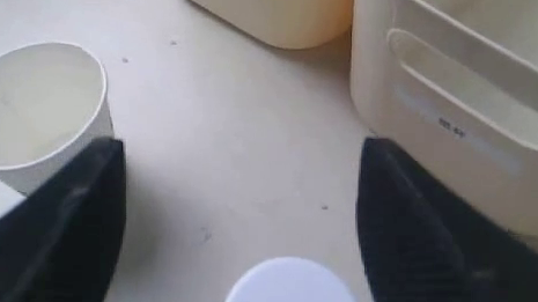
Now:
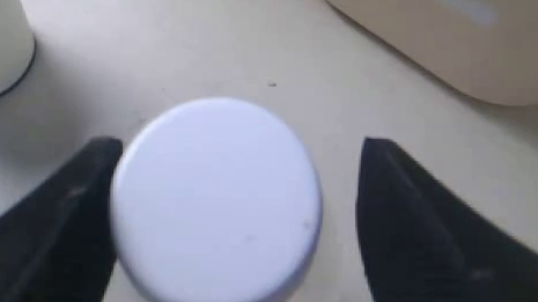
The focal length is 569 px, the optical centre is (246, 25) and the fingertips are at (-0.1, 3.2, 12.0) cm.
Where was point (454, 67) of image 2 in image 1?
[486, 198]
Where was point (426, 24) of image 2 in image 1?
[461, 163]
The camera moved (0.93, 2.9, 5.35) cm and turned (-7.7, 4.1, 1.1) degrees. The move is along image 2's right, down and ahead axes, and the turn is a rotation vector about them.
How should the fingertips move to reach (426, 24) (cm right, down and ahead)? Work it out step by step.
Same point in image 1: (461, 163)
Lens distortion: small
Without the rotation = (461, 163) rotated by (7.7, -4.1, -1.1) degrees = (413, 78)
Parallax in y = 78 - 24 = 54 px
Pixels from centre = 78 - 25 = 53 px
Depth = (focal length * move down - pixels from centre * move ahead) / parallax = (569 * 2.9 - 53 * 5.35) / 54 = (1650.1 - 283.55) / 54 = 1366.55 / 54 = 25.3 cm
Right of the camera = (x - centre x) * depth / focal length = (426 - 246) * 25.3 / 569 = 8.0 cm
Down from the camera = (y - centre y) * depth / focal length = (24 - 25) * 25.3 / 569 = 0.0 cm
Offset = (right, down, depth) - fingertips = (8.0, 0.0, 25.3) - (-0.1, 3.2, 12.0) = (8.1, -3.2, 13.3) cm
Would the fingertips close on that exact spot? no
